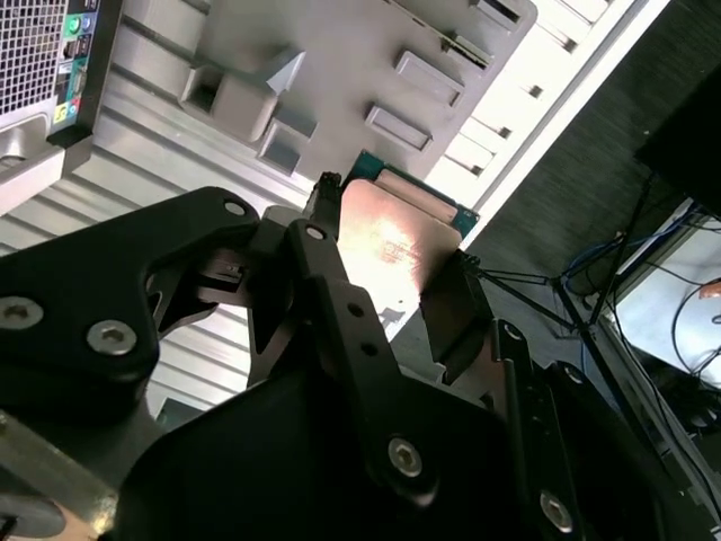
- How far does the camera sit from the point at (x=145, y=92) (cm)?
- approximately 37.9 cm
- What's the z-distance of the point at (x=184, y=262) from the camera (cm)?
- approximately 8.8 cm
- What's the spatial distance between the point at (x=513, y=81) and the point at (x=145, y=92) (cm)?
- approximately 30.8 cm
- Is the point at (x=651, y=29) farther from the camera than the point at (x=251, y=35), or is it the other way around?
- the point at (x=651, y=29)
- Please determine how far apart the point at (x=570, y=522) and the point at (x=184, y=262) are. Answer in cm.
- approximately 8.0 cm
